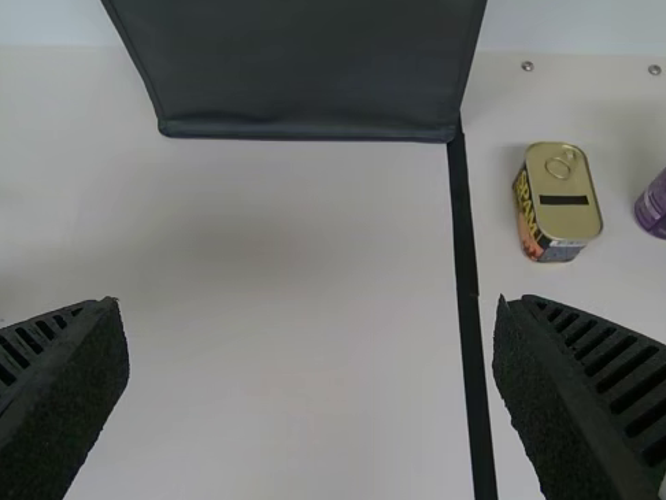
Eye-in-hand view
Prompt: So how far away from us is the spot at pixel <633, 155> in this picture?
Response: 54.0 cm

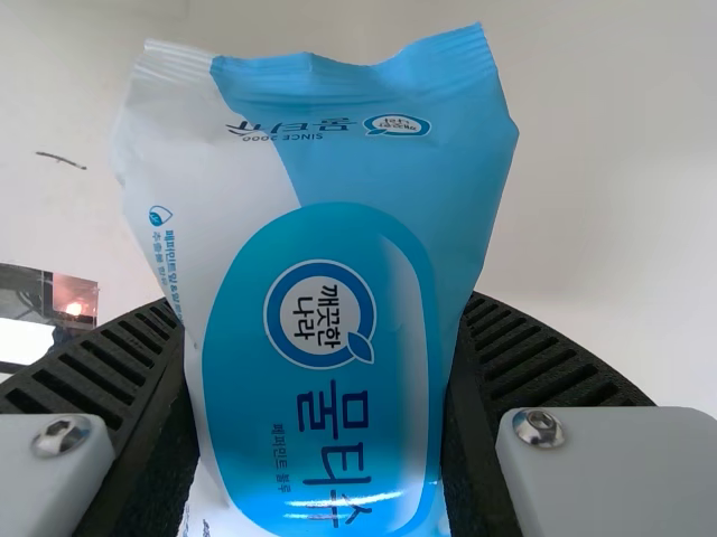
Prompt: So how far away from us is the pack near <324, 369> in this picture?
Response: 7.9 cm

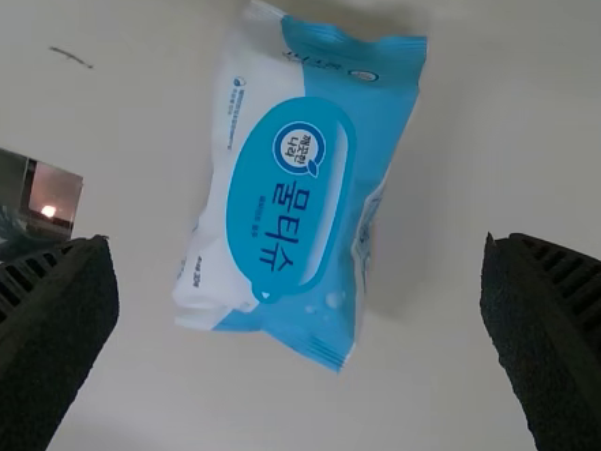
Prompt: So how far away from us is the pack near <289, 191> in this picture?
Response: 20.7 cm

